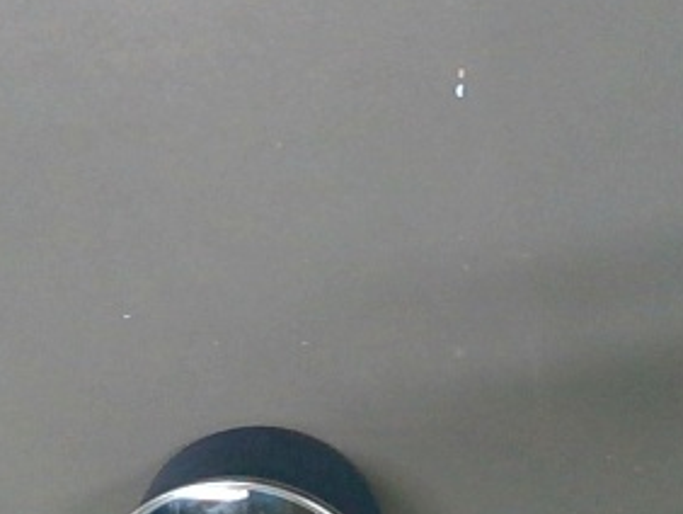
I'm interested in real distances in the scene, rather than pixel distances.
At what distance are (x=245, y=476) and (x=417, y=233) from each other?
16.9 centimetres

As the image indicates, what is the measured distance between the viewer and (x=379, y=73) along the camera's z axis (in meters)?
0.529

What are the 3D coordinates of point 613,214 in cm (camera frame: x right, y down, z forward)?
(15.4, -2.4, 54.2)

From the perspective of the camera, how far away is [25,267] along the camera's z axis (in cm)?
56.5

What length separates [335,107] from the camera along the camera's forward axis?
0.535 metres

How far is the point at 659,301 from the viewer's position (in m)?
0.552

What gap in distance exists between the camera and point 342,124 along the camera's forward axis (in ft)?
1.760

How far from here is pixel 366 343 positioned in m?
0.566

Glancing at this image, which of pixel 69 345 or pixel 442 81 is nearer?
pixel 442 81

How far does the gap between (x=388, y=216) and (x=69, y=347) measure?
0.214 meters

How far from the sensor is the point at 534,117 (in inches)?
20.92

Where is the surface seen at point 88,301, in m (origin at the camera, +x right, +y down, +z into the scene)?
(-0.155, 0.027, 0.568)

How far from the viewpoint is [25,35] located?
0.533 meters

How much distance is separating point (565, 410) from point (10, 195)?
357 millimetres

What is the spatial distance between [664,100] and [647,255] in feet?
0.289

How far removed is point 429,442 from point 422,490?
0.033m

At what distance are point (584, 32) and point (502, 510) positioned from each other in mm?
289

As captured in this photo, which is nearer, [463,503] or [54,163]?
[54,163]

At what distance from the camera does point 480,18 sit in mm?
520

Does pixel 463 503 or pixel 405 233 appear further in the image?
pixel 463 503

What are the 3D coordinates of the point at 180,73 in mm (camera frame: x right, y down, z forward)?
(-93, -105, 534)
